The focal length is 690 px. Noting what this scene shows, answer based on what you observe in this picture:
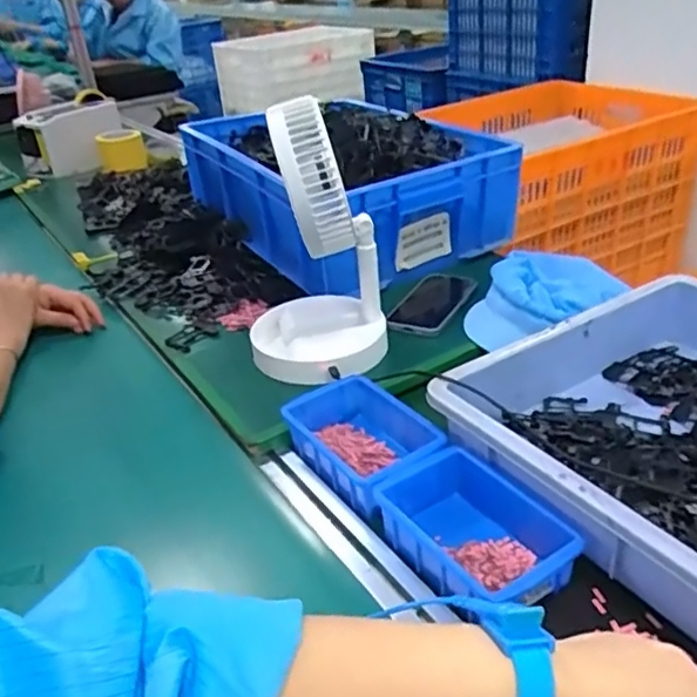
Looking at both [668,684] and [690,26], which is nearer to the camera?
[668,684]

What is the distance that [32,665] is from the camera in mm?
241

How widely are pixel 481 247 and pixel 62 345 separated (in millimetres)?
596

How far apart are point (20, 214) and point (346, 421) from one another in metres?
0.982

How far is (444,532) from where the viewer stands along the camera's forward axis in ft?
2.018

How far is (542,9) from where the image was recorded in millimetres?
1601

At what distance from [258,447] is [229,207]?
0.593 meters

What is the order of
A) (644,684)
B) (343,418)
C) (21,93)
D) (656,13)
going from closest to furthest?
(644,684), (343,418), (656,13), (21,93)

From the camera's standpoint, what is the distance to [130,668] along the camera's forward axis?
0.254 m

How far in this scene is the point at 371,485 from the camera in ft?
1.890

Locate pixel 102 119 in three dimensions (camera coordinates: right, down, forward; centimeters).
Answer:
(-57.4, -53.6, 161.2)

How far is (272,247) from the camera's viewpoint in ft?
3.366

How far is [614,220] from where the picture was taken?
4.681 ft

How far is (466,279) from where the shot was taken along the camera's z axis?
97.0cm

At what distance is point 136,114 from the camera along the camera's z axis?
2.399 meters

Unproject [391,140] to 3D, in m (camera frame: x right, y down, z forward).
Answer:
(0.064, -0.310, 1.029)

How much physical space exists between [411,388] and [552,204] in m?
0.697

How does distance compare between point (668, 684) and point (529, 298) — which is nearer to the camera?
point (668, 684)

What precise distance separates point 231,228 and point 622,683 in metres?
0.862

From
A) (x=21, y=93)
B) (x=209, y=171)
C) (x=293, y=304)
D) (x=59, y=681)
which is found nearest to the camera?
(x=59, y=681)

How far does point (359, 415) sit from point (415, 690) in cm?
41.1

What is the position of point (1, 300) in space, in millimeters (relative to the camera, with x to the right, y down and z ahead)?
(-447, -61, 890)
